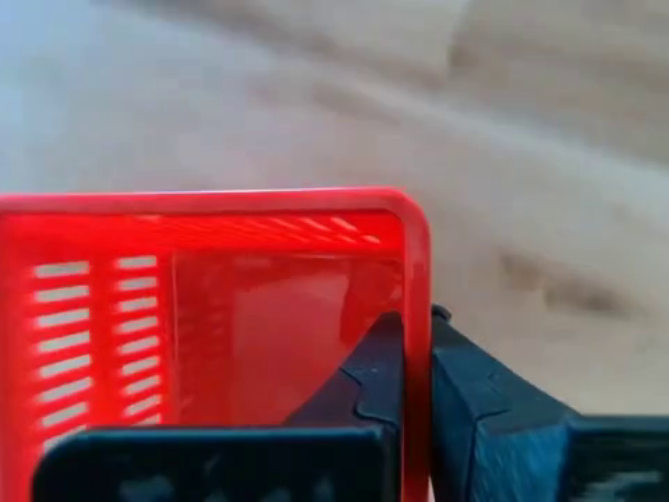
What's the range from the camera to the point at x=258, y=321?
The range from the camera to the point at x=258, y=321 is 161 mm.
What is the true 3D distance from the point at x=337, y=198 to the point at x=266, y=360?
The estimated distance from the point at x=266, y=360 to the point at x=337, y=198 is 94 mm.
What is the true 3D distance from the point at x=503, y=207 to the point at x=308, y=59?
Between the point at x=503, y=207 and the point at x=308, y=59, the distance is 87 mm.
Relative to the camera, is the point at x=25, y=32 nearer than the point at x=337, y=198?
no
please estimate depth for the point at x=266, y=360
The point at x=266, y=360 sits 162 mm from the camera.
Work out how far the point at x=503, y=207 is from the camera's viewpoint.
Along the camera's viewing axis, the point at x=503, y=207 is 156 mm out.
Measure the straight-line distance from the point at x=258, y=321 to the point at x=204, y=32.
The segment joining the point at x=258, y=321 and the point at x=204, y=32 has a length of 105 mm.
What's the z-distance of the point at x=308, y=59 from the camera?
Seen from the camera, the point at x=308, y=59 lies at a depth of 161 mm.
